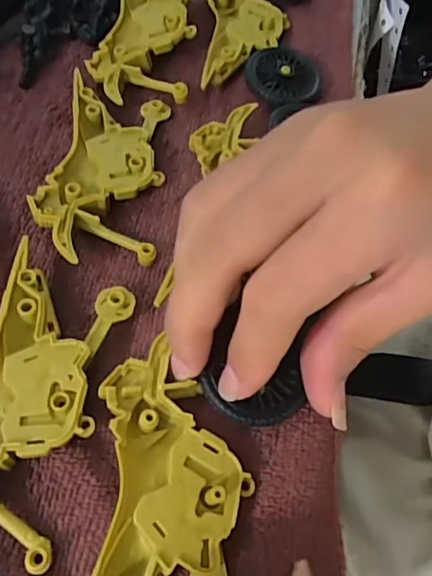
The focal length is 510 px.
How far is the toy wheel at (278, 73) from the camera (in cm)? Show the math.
Edges: (244, 75), (321, 75)
True size ≈ 3.8 cm
Size in pixels = 321 - 244 = 77 px
Distance = focal length · true size / size in pixels = 510 · 3.8 / 77 = 25.2 cm
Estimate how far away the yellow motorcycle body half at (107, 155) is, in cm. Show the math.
Edges: (77, 67), (77, 264)
True size ≈ 8.5 cm
Size in pixels = 264 - 67 = 197 px
Distance = focal length · true size / size in pixels = 510 · 8.5 / 197 = 22.0 cm
